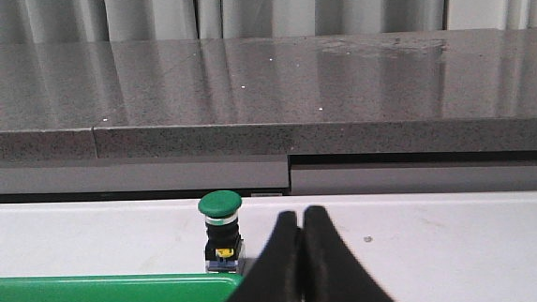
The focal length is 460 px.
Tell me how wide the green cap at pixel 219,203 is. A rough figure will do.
about 4 centimeters
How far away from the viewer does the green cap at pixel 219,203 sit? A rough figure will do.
about 41 centimeters
